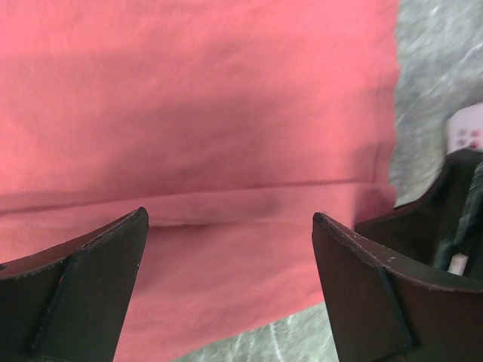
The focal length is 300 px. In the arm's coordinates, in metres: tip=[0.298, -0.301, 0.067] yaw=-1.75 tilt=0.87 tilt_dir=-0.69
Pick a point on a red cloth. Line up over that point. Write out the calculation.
Red cloth: pixel (235, 118)
Going straight down, the gripper lands at: (191, 198)
Offset right in the image ~ 0.032 m
Offset up in the image ~ 0.054 m
Image right, in the arm's axes = (cos(yaw), sin(yaw)) = (cos(-1.75), sin(-1.75)) = (-0.178, -0.984)
Image up, in the arm's axes = (-sin(yaw), cos(yaw)) = (0.984, -0.178)
Move = offset right * image right + offset up * image up = 0.032 * (-0.178, -0.984) + 0.054 * (0.984, -0.178) = (0.047, -0.041) m
New position = tip + move = (0.298, -0.301) + (0.047, -0.041) = (0.345, -0.342) m
Distance to move = sqrt(0.047**2 + (-0.041)**2) = 0.062 m
Already lined up (within 0.02 m)? 0.062 >= 0.02, so no
